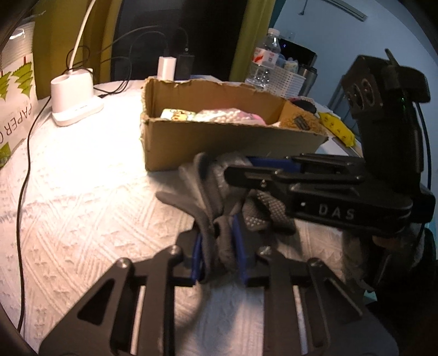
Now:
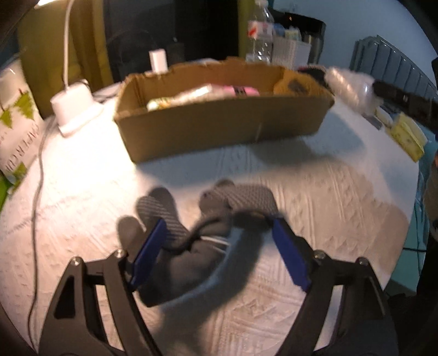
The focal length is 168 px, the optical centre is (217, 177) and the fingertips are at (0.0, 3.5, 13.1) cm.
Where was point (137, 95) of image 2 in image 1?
[150, 99]
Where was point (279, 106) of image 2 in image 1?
[288, 139]
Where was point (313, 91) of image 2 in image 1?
[314, 128]
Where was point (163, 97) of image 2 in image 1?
[173, 106]
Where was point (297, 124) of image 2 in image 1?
[297, 156]
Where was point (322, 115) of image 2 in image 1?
[316, 149]
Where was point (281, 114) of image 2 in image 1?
[287, 145]
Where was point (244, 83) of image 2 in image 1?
[250, 108]
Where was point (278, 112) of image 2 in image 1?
[285, 144]
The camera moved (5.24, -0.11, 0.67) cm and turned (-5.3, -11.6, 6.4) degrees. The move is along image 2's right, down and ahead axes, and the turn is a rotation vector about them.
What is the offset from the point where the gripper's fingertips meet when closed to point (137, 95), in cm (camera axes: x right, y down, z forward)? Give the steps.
Same point in image 1: (150, 99)
Lens distortion: too large to triangulate
Depth by eye ≈ 20.6 cm
Right of the camera ≈ -11.8 cm
Down from the camera ≈ -11.9 cm
Offset = (right, down, depth) - fingertips = (-11.8, -11.9, 20.6) - (0.0, 3.5, 13.1) = (-11.8, -15.4, 7.5) cm
Between the fingers? no
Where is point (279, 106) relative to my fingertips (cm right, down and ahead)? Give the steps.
Same point in image 1: (288, 139)
Lens distortion: large, but it has little effect on this depth
Corrected for the turn = (288, 139) rotated by (5.3, 11.6, -6.4) degrees = (329, 106)
Disparity in x = 329 - 279 = 50 px
Pixels from centre = 329 - 217 = 112 px
Depth = (focal length × move right - pixels from centre × move ahead) / disparity = (168 × 5.24 - 112 × 0.67) / 50 = (880.32 - 75.04) / 50 = 805.28 / 50 = 16.1 cm
Right of the camera ≈ 6.7 cm
Down from the camera ≈ -7.6 cm
Offset = (right, down, depth) - fingertips = (6.7, -7.6, 16.1) - (0.0, 3.5, 13.1) = (6.7, -11.1, 3.0) cm
Between the fingers? no
